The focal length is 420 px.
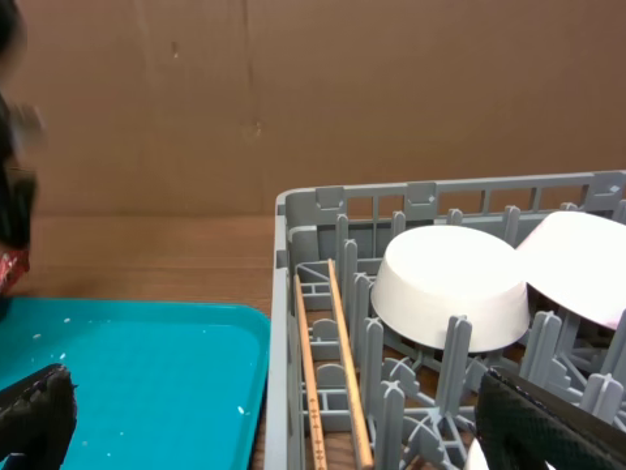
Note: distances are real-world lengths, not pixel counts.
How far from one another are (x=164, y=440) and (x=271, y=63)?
17.62 inches

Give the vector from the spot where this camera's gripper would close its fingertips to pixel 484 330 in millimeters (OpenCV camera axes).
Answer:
(121, 29, 194)

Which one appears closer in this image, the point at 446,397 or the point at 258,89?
the point at 446,397

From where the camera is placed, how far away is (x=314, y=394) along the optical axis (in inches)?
11.63

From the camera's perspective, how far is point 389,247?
33.8cm

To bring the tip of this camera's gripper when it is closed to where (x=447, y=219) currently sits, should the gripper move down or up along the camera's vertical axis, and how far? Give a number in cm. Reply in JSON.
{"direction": "up", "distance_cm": 5.0}

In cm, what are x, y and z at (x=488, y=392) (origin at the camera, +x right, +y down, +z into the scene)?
(3.8, 3.4, 9.5)

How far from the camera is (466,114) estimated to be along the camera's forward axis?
553mm

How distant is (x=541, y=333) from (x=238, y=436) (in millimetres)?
204

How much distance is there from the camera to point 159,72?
0.554 m

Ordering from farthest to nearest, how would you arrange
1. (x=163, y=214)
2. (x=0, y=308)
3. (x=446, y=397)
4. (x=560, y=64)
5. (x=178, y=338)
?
(x=163, y=214) → (x=560, y=64) → (x=0, y=308) → (x=178, y=338) → (x=446, y=397)

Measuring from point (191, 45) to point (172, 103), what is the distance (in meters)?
0.082

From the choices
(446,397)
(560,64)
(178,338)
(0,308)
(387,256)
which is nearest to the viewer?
(446,397)

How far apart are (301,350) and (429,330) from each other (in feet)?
0.321

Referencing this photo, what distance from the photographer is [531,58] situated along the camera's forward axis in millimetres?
523

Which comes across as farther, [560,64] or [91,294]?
[560,64]

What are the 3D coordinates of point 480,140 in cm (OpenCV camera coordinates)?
(21.5, -12.2, 56.6)

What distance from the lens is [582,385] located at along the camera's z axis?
0.305 metres

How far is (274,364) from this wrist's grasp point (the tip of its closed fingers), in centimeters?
12.2

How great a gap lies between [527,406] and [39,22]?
0.691 m

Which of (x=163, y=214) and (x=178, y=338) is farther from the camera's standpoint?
(x=163, y=214)

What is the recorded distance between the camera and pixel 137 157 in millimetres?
610

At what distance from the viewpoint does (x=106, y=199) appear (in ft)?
2.115

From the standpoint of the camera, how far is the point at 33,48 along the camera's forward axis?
1.813 ft

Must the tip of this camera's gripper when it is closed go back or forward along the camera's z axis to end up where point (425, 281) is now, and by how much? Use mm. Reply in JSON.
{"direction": "forward", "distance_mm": 206}

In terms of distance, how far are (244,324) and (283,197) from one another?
0.420 ft

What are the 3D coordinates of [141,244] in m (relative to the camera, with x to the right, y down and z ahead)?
(-0.234, 0.014, 0.559)
